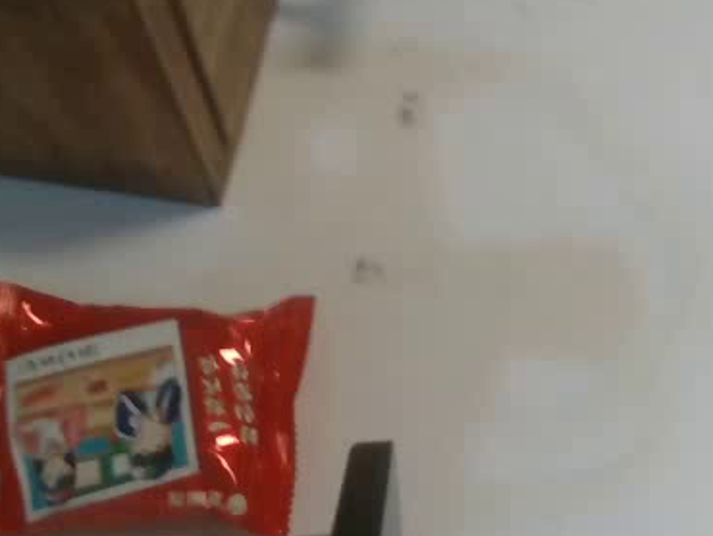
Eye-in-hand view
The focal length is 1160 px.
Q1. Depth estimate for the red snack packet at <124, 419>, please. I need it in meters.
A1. 0.388 meters.

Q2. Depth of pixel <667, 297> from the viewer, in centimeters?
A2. 42.1 centimeters.

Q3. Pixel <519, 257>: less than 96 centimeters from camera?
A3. Yes.

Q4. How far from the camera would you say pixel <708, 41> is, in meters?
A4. 0.467 meters.

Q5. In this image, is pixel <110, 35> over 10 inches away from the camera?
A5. Yes.

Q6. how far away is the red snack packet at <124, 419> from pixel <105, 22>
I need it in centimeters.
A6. 12.8 centimeters.

